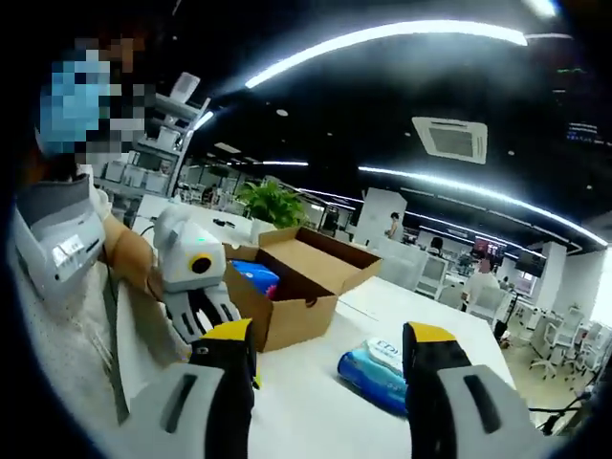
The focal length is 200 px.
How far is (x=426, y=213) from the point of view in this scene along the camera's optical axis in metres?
4.987

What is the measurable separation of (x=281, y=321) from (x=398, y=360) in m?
0.178

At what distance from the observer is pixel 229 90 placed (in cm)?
254.9

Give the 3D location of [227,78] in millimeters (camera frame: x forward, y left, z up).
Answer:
(2211, 1515, 2455)

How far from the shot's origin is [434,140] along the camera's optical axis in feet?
7.032

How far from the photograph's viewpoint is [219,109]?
10.741 ft

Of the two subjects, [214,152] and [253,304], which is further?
[214,152]

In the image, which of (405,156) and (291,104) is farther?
(405,156)

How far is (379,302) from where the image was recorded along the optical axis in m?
0.669

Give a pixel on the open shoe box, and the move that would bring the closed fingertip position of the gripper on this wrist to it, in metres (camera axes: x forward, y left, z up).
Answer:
[295, 278], offset (0.303, 0.069, -0.044)

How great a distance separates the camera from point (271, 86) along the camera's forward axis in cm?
236.2

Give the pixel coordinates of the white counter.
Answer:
(316,411)

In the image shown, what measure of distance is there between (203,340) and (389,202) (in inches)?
220.72

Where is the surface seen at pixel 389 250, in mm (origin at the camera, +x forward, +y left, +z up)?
(1313, -456, -113)

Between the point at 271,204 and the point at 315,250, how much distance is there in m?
0.481

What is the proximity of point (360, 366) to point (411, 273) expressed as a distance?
3.519ft

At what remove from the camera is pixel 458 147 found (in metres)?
2.009

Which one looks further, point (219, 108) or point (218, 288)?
point (219, 108)

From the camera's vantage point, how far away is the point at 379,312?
0.570 m
